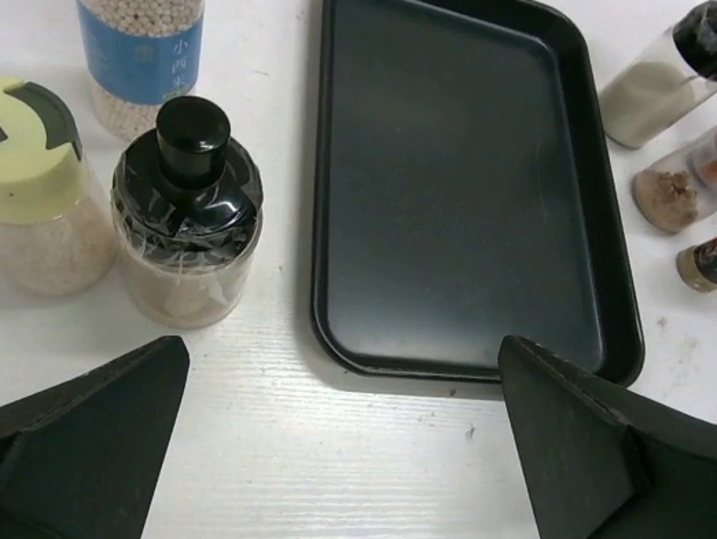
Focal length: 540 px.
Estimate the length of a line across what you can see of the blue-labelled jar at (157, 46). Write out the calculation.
True span ≈ 5.6 cm
Edge pixels: (84, 46), (199, 46)
Apparent span = 199 - 84 = 115 px
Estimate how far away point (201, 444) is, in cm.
28.1
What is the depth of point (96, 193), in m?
0.266
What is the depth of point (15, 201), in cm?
20.0
